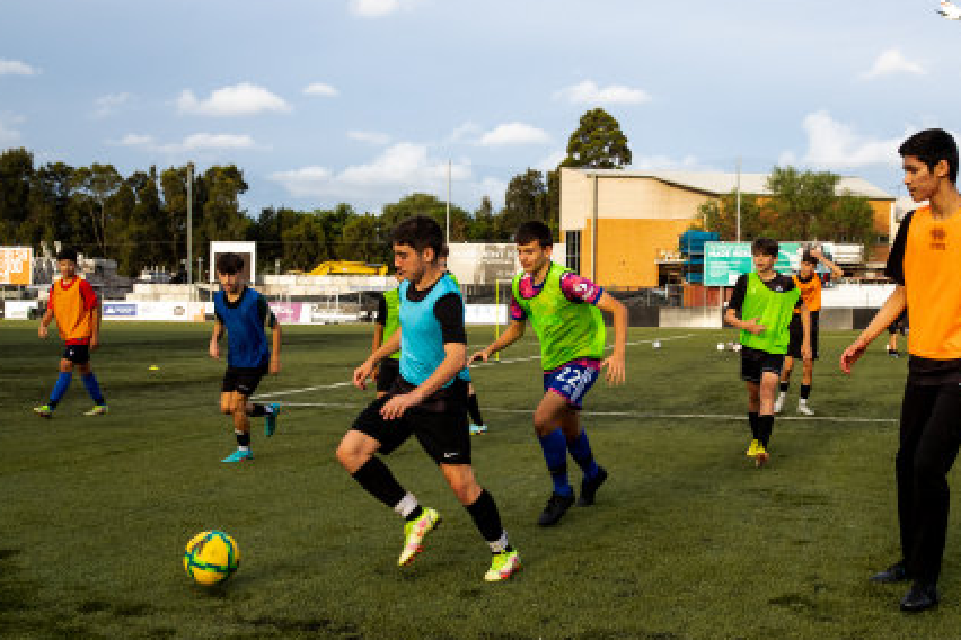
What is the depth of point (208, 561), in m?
4.848
